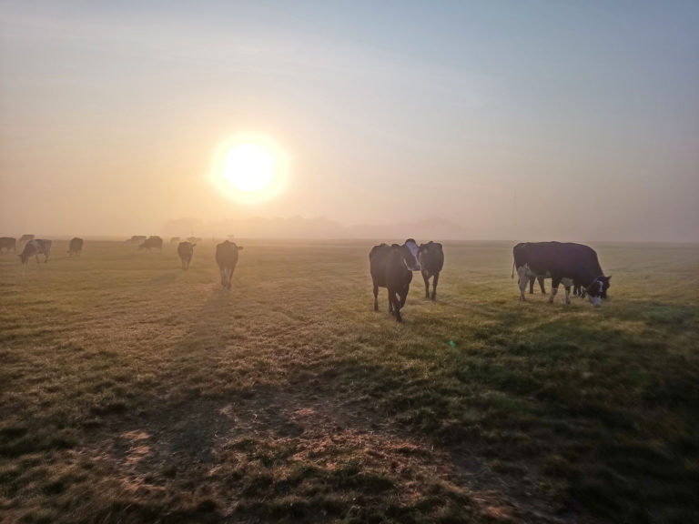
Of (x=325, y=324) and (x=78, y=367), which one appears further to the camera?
(x=325, y=324)

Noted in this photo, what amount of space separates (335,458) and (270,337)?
710 centimetres

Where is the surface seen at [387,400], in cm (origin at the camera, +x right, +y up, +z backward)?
(85, -313, -748)

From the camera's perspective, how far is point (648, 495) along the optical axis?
467 cm

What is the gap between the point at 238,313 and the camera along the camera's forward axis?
15.8 metres

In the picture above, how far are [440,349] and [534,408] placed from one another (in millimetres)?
3365

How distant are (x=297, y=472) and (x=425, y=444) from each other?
2334 mm

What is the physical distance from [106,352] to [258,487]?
846 cm

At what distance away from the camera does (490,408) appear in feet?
22.4

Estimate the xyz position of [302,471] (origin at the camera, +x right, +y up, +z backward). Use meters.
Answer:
(-0.73, -3.25, -5.14)

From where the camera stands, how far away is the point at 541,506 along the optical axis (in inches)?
178

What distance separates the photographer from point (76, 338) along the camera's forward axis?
11.6 metres

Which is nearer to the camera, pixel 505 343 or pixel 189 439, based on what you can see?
pixel 189 439

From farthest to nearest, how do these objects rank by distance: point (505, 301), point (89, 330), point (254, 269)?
point (254, 269)
point (505, 301)
point (89, 330)

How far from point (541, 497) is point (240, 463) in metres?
4.55

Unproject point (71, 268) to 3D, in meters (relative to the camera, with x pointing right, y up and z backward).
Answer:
(-27.04, -0.66, -32.28)

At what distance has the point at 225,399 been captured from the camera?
7.77 meters

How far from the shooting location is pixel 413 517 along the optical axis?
166 inches

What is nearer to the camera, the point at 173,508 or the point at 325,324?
the point at 173,508

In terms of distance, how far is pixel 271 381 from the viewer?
8.66 metres

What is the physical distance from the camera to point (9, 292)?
64.4 ft

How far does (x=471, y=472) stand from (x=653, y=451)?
123 inches

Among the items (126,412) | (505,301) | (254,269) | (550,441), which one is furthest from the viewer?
(254,269)
